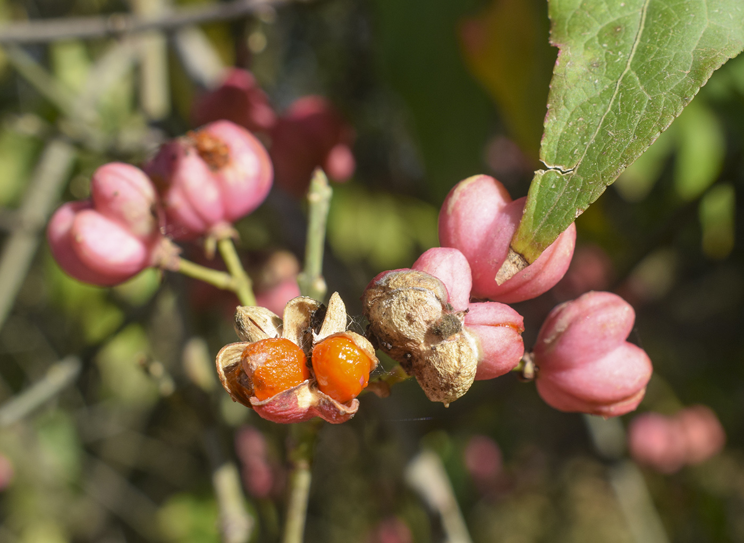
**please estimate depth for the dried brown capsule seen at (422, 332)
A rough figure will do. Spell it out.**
Ninety-one millimetres.

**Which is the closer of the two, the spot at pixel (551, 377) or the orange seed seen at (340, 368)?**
The orange seed seen at (340, 368).

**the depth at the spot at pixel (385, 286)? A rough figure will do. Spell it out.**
Ninety-two millimetres.

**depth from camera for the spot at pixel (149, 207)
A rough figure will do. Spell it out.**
One hundred twenty-five millimetres.

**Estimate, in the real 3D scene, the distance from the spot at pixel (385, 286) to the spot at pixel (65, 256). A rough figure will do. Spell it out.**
Fifty-four millimetres.

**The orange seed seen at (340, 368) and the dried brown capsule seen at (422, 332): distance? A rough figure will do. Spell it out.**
Nine millimetres.

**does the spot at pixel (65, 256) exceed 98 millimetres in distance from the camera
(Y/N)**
Y.

